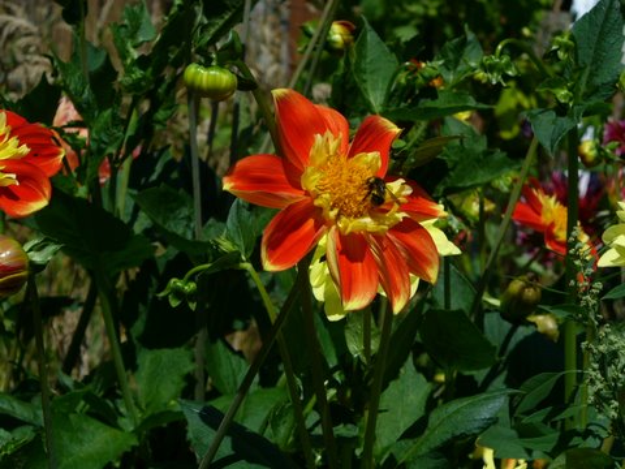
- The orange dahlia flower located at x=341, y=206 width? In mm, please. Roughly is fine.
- 95 millimetres
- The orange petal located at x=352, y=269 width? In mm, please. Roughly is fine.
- 17 millimetres
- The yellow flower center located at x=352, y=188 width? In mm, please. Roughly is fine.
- 43 millimetres
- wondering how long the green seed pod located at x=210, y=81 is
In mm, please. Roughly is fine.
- 22 millimetres
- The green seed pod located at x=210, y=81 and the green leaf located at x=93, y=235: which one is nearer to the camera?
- the green seed pod
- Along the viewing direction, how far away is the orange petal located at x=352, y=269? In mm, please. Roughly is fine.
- 681 millimetres
